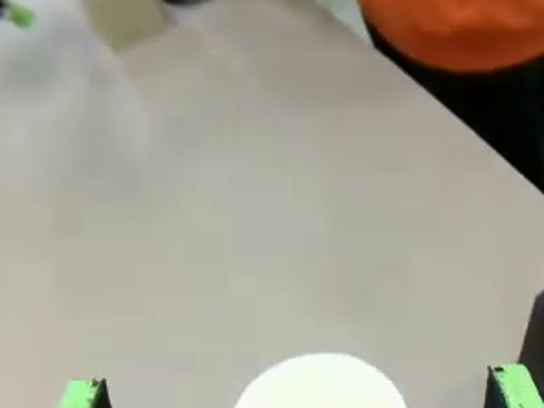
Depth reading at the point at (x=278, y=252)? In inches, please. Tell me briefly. 22.8 inches or so.
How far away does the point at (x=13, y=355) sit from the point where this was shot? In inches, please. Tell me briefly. Roughly 22.1 inches.
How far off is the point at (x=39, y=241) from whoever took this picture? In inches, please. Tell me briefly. Its depth is about 25.3 inches.
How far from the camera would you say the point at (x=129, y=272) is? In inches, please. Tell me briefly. Somewhere near 23.5 inches.
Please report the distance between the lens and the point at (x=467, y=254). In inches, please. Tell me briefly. I'd say 21.3 inches.
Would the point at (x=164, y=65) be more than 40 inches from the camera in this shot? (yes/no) No.
